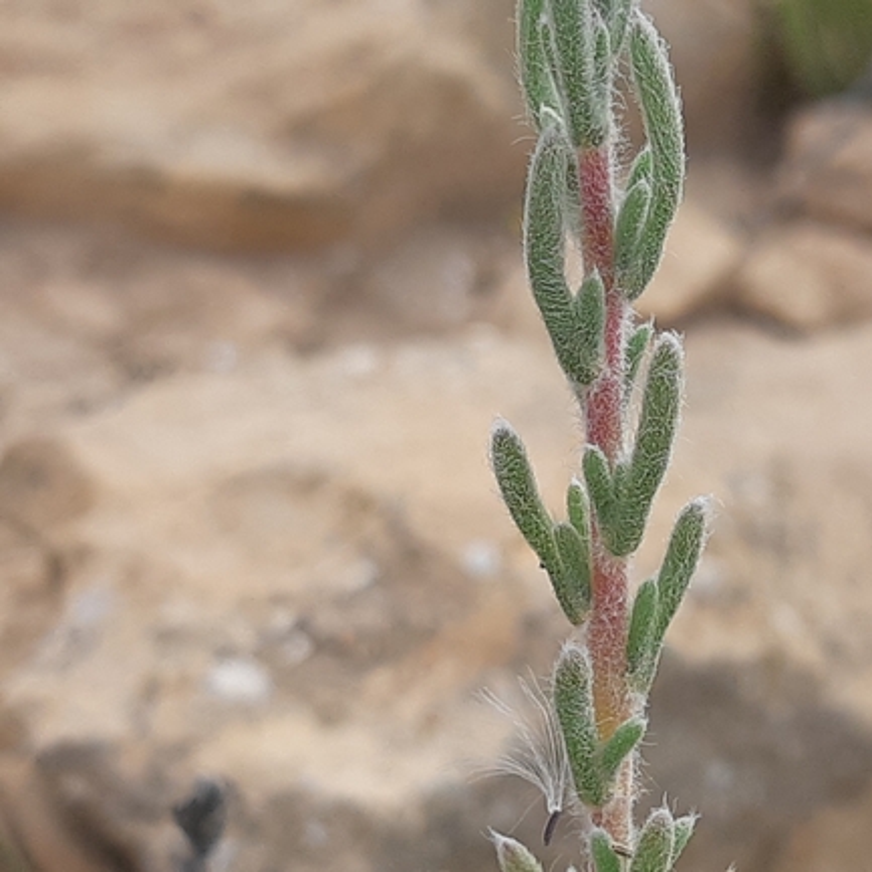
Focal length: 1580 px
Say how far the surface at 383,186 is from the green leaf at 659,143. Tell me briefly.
That's roughly 22.0cm.
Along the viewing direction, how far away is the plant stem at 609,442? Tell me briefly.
Depth: 7.8cm.
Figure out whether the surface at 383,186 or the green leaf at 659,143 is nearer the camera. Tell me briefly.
Looks like the green leaf at 659,143.
